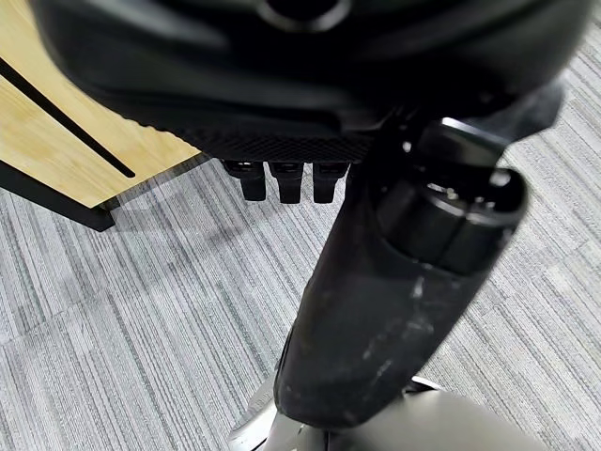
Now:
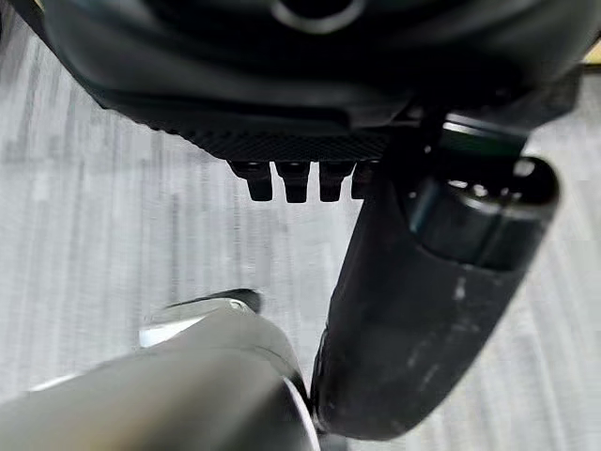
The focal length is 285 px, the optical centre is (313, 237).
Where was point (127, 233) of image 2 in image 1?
[179, 347]
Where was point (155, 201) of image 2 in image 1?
[191, 301]
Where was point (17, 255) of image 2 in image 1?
[74, 425]
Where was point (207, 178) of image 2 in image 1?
[230, 255]
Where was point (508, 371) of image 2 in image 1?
[586, 306]
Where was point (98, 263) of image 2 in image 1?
[165, 392]
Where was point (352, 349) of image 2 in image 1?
on the gripper
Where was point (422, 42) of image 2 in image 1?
on the gripper
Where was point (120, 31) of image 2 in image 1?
on the gripper
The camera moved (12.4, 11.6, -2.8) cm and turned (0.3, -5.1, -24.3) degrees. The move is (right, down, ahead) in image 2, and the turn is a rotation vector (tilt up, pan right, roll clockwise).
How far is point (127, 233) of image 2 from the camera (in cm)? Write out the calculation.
Same point in image 1: (179, 347)
Lens distortion: small
With the camera's turn undone = (179, 347) rotated by (-0.3, 5.1, 24.3) degrees = (176, 287)
Disparity in y = 287 - 233 = 54 px
Pixels from centre = 287 - 237 = 50 px
Depth = (focal length * move down - pixels from centre * move ahead) / disparity = (285 * 11.6 - 50 * (-2.8)) / 54 = (3306 - (-140)) / 54 = 3446 / 54 = 63.8 cm
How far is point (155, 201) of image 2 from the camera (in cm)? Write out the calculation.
Same point in image 1: (191, 301)
Lens distortion: small
With the camera's turn undone = (191, 301) rotated by (-0.3, 5.1, 24.3) degrees = (204, 251)
Disparity in y = 251 - 201 = 50 px
Pixels from centre = 251 - 237 = 14 px
Depth = (focal length * move down - pixels from centre * move ahead) / disparity = (285 * 11.6 - 14 * (-2.8)) / 50 = (3306 - (-39.2)) / 50 = 3345.2 / 50 = 66.9 cm
